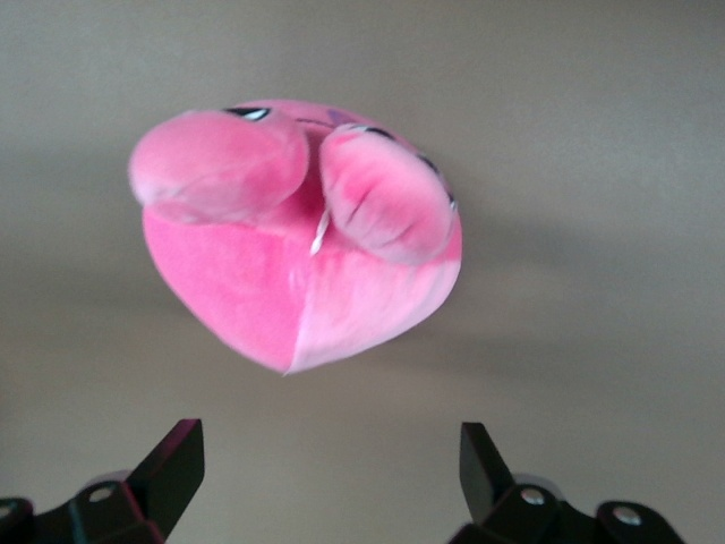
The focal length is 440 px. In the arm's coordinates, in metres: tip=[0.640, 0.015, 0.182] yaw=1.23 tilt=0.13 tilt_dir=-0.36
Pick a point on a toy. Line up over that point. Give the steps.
Toy: pixel (303, 229)
Going straight down, the gripper lands at: (349, 293)
Offset right in the image ≈ -0.013 m
Offset up in the image ≈ 0.073 m
Image right, in the arm's axes = (cos(yaw), sin(yaw)) = (cos(1.23), sin(1.23)) = (0.334, 0.942)
Image up, in the arm's axes = (-sin(yaw), cos(yaw)) = (-0.942, 0.334)
Move = offset right × image right + offset up × image up = -0.013 × (0.334, 0.942) + 0.073 × (-0.942, 0.334) = (-0.073, 0.012) m
New position = tip + move = (0.640, 0.015) + (-0.073, 0.012) = (0.567, 0.027) m
Distance to move = √((-0.073)² + 0.012²) = 0.074 m
Already lined up (within 0.02 m)? 0.074 ≥ 0.02, so no
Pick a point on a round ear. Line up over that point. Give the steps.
Round ear: pixel (207, 167)
Going straight down, the gripper lands at: (349, 293)
Offset right in the image ≈ -0.033 m
Offset up in the image ≈ 0.097 m
Image right, in the arm's axes = (cos(yaw), sin(yaw)) = (cos(1.23), sin(1.23)) = (0.334, 0.942)
Image up, in the arm's axes = (-sin(yaw), cos(yaw)) = (-0.942, 0.334)
Move = offset right × image right + offset up × image up = -0.033 × (0.334, 0.942) + 0.097 × (-0.942, 0.334) = (-0.102, 0.001) m
New position = tip + move = (0.640, 0.015) + (-0.102, 0.001) = (0.538, 0.016) m
Distance to move = √((-0.102)² + 0.001²) = 0.102 m
Already lined up (within 0.02 m)? 0.102 ≥ 0.02, so no
